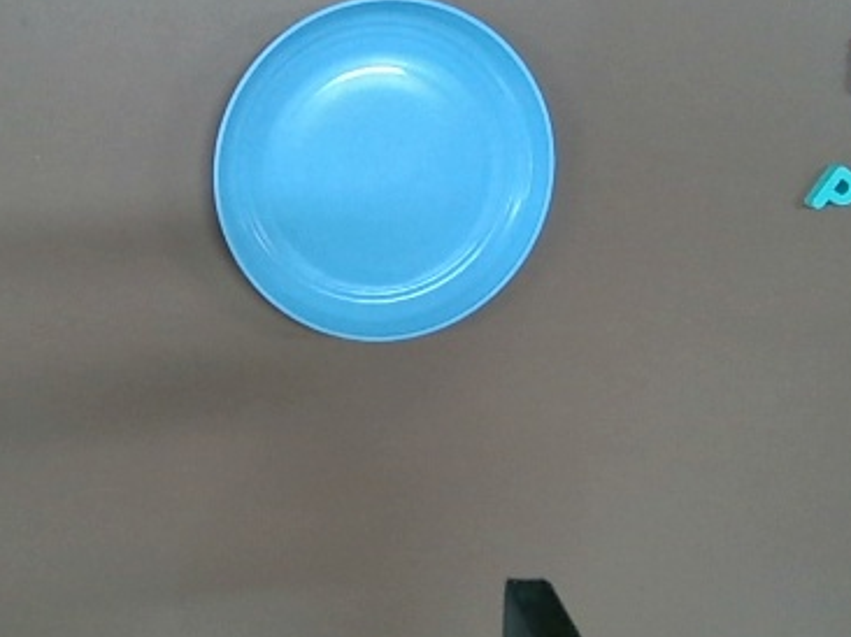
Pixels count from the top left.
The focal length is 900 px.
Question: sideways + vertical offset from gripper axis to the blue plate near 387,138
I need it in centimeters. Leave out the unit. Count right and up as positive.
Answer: 6.2, 10.0

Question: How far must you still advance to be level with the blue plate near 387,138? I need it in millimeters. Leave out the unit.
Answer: 373

